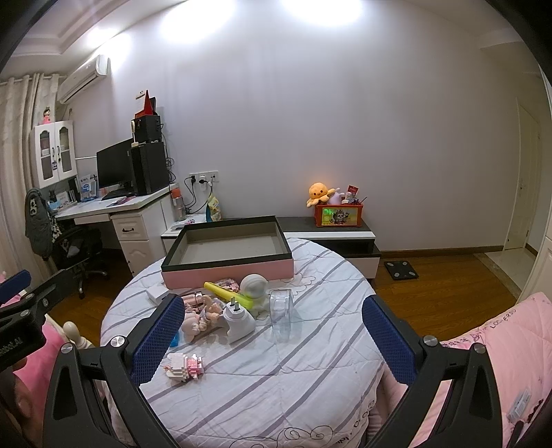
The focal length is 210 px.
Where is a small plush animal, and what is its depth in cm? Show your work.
Location: (319, 192)
Edge pixels: (309, 196), (334, 188)
Apparent size = √((334 − 309)² + (196 − 188)²) = 26 px
Real size ≈ 18.0 cm
Depth = focal length × real size / apparent size = 210 × 18.0 / 26 = 145.4 cm
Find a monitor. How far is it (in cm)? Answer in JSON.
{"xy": [114, 164], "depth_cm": 140.2}
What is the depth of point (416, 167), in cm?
139.5
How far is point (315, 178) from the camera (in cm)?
153.4
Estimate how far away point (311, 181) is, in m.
1.547
